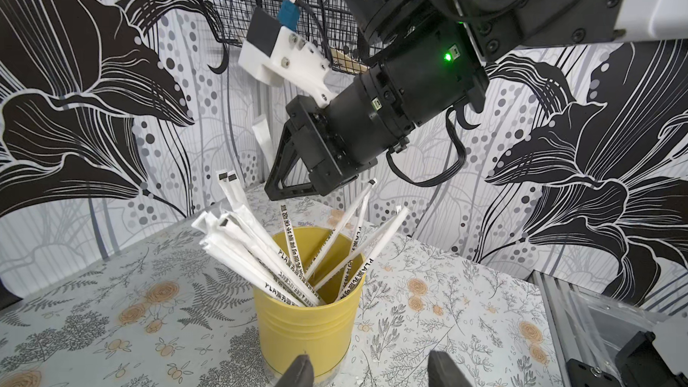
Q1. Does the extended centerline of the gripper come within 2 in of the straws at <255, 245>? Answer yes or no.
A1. no

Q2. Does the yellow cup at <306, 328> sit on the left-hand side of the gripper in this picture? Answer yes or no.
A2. yes

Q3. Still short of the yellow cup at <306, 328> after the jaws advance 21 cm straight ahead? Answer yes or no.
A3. no

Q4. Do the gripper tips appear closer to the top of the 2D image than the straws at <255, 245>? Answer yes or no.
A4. no

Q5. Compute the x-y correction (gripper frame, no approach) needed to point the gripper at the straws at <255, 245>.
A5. left 3.8 in, down 1.2 in

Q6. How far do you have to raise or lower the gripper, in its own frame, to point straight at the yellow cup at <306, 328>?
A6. down 3.9 in

